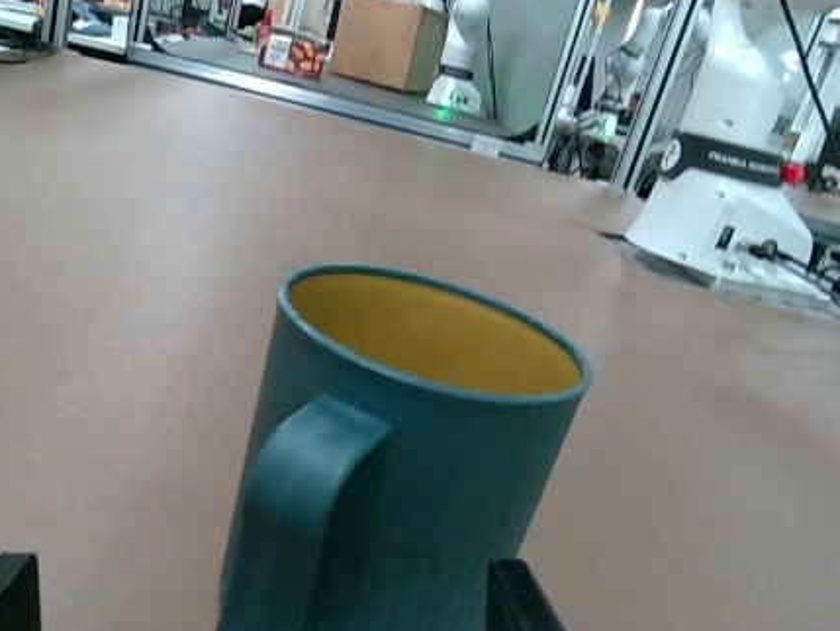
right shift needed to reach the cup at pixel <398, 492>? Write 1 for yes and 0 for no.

1

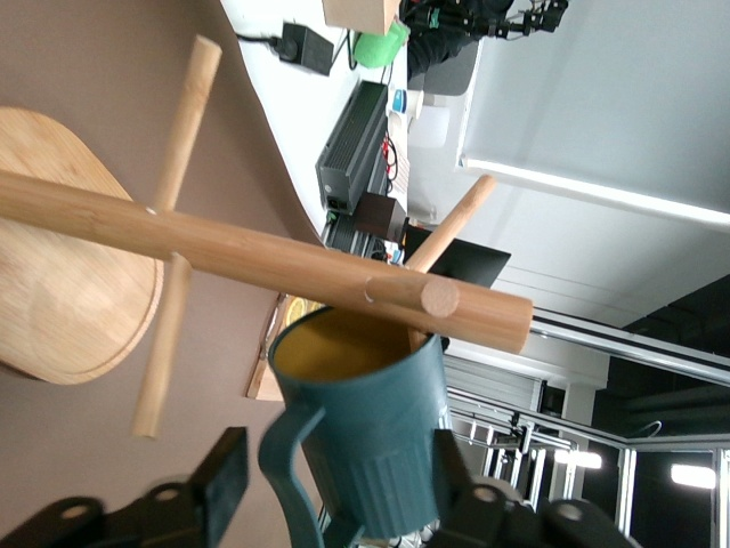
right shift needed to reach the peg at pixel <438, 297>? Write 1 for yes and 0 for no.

1

